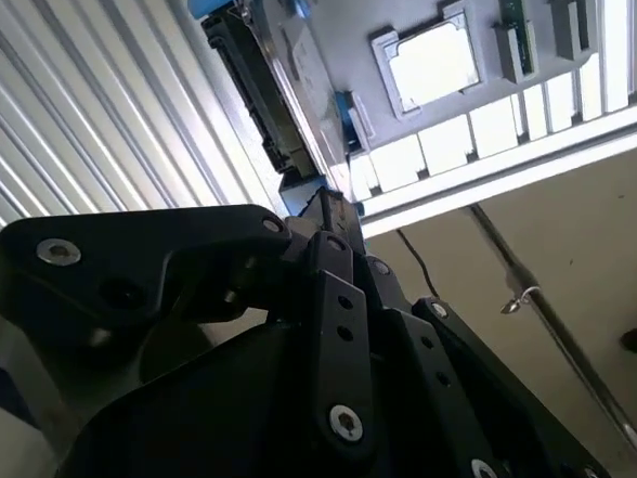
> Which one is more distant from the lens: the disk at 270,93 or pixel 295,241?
disk at 270,93
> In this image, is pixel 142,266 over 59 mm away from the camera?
Yes
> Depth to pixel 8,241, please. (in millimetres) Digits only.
69
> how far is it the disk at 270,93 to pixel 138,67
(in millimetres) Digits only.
191
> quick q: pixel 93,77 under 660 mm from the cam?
Yes
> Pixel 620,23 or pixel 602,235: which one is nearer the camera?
pixel 620,23
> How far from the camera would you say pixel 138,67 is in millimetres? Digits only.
295
